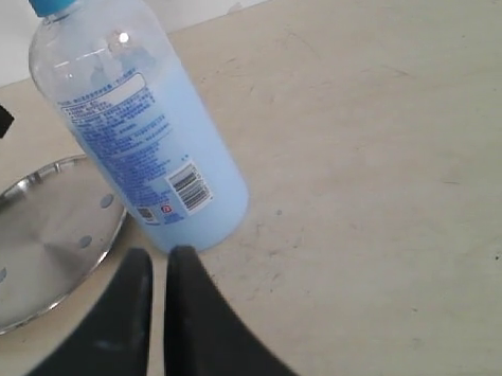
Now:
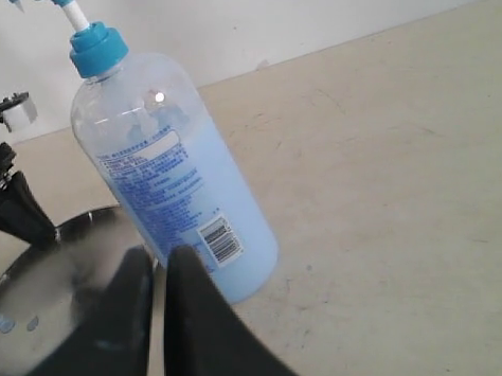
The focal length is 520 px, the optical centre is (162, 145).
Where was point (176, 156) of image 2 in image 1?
[142, 101]
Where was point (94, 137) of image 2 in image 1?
[54, 81]
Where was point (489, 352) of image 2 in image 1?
[458, 292]
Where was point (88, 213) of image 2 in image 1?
[55, 164]
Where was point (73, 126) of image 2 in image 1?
[31, 70]
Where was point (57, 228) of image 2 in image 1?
[23, 180]
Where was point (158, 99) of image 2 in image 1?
[122, 39]
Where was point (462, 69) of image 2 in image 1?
[437, 9]
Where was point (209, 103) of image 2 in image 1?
[179, 48]
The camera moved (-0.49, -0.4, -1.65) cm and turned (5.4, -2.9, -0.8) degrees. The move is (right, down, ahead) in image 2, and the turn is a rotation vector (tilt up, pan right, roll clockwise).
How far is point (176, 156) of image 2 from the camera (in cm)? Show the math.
In image 1: (142, 101)
Lens distortion: small
Without the rotation = (142, 101) rotated by (-5.4, 2.9, 0.8) degrees = (169, 150)
Disparity in x = 169 - 176 = -7 px, too small to triangulate
Estimated depth ≈ 32.7 cm
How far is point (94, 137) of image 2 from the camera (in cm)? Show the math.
In image 1: (54, 81)
Lens distortion: small
Without the rotation = (54, 81) rotated by (-5.4, 2.9, 0.8) degrees = (82, 129)
Disparity in x = 82 - 94 = -12 px
Pixels from centre = 82 - 162 = -80 px
Depth = (focal length · move right - pixels from centre · move ahead) / disparity = (520 · (-0.49) - (-80) · (-1.65)) / (-12) = (-254.8 - 132) / (-12) = -386.8 / (-12) = 32.2 cm
